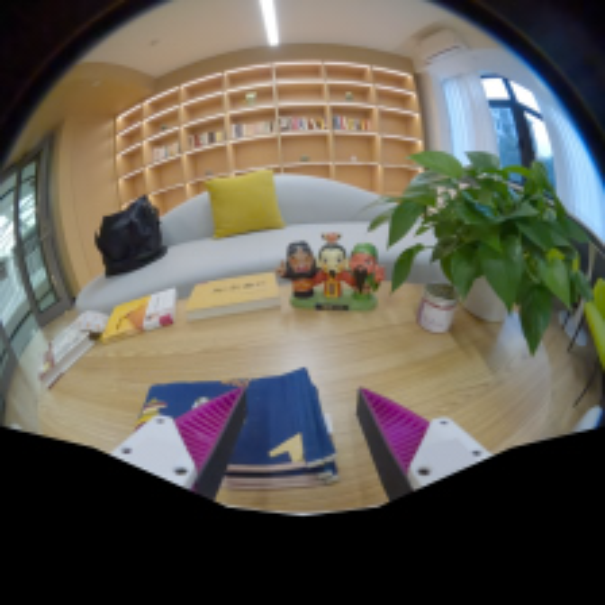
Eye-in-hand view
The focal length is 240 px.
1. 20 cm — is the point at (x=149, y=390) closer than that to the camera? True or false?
false
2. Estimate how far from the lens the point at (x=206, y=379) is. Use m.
0.322 m
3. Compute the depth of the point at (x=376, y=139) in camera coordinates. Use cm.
217.7 cm
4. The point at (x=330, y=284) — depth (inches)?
18.6 in
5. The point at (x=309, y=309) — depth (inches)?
18.7 in
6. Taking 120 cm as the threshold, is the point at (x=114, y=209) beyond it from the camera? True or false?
true
